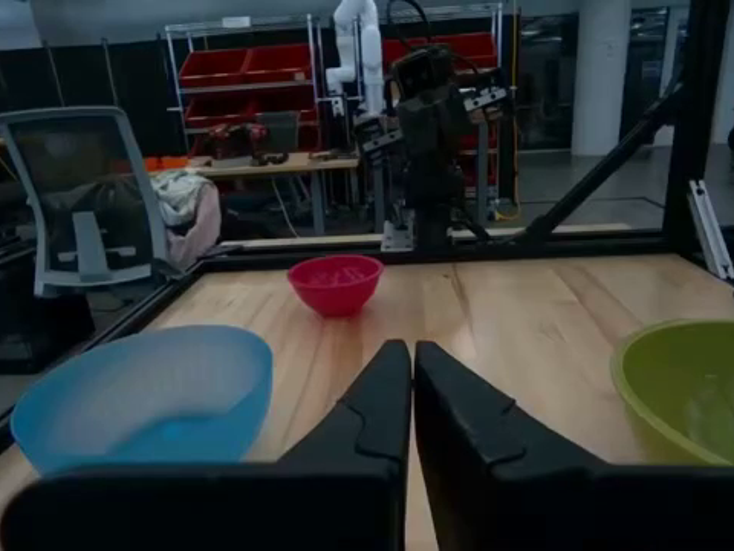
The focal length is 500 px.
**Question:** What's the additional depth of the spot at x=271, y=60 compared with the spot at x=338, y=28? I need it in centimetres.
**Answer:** 118cm

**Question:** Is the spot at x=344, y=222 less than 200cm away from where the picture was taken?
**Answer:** No

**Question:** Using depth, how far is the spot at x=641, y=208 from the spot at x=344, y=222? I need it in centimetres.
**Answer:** 207cm

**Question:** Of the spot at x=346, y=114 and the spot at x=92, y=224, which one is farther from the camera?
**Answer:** The spot at x=346, y=114

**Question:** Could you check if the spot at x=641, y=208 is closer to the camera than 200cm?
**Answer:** No

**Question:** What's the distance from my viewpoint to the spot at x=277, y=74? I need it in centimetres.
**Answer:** 354cm

